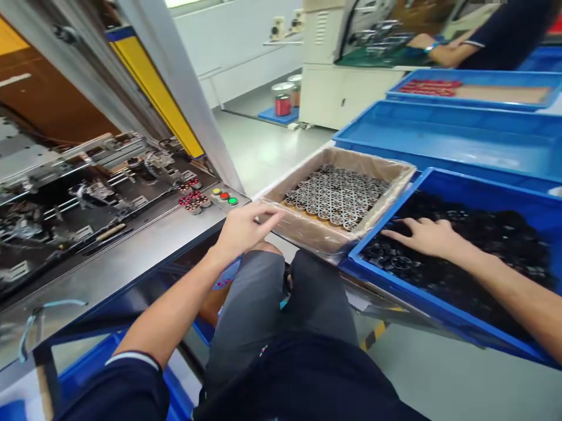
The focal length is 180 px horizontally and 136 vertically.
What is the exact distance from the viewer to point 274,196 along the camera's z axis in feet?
1.73

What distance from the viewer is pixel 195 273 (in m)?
0.30

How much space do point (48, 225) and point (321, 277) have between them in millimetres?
802

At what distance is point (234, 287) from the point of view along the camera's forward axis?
43.8cm

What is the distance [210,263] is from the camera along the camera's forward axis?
297 millimetres

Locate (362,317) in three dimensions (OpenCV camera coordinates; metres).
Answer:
(0.418, 0.758, 1.064)

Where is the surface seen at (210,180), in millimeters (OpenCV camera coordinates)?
(-227, -129, 552)

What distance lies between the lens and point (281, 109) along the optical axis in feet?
7.13

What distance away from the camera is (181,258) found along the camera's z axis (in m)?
0.70

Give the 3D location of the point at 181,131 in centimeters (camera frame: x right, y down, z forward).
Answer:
(-21.7, -22.6, 36.3)

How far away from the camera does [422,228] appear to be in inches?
18.93

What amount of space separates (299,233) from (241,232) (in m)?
0.19

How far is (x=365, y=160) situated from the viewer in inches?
23.10

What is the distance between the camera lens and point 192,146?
40.7cm
